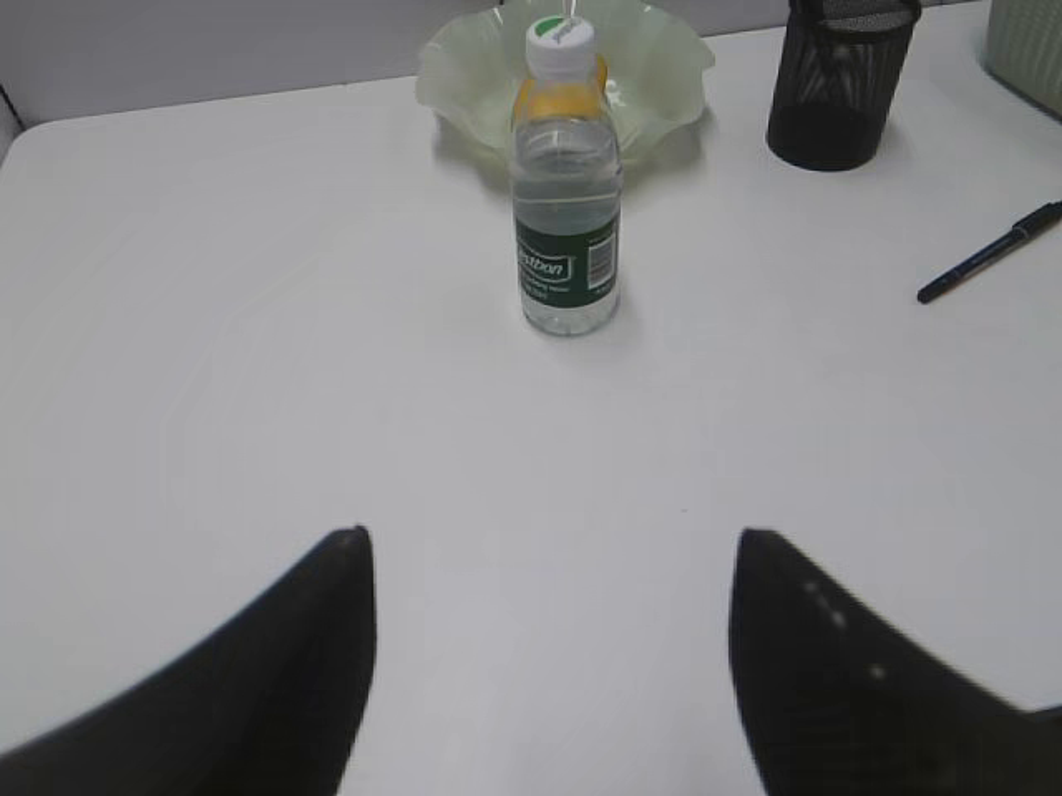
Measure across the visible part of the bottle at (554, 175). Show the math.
Actual size ≈ 5.6 cm
Opposite edges: (511, 175), (621, 175)
Size in the image = 621 - 511 = 110 px
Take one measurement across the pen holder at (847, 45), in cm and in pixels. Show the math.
Actual size ≈ 7.5 cm
Opposite edges: (778, 70), (892, 90)
Size in the image = √((892 - 778)² + (90 - 70)²) = 116 px
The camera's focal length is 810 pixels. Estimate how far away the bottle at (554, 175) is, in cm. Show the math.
Depth = focal length × actual size / size in the image = 810 × 5.6 / 110 = 41.2 cm
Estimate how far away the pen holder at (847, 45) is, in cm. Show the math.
Depth = focal length × actual size / size in the image = 810 × 7.5 / 116 = 52.4 cm
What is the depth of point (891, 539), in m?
0.386
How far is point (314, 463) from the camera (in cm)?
43.0
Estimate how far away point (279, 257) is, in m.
0.541
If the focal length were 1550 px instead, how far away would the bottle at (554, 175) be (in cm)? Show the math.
Depth = focal length × actual size / size in the image = 1550 × 5.6 / 110 = 78.9 cm
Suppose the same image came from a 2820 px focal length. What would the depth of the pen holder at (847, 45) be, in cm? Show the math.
Depth = focal length × actual size / size in the image = 2820 × 7.5 / 116 = 182.3 cm
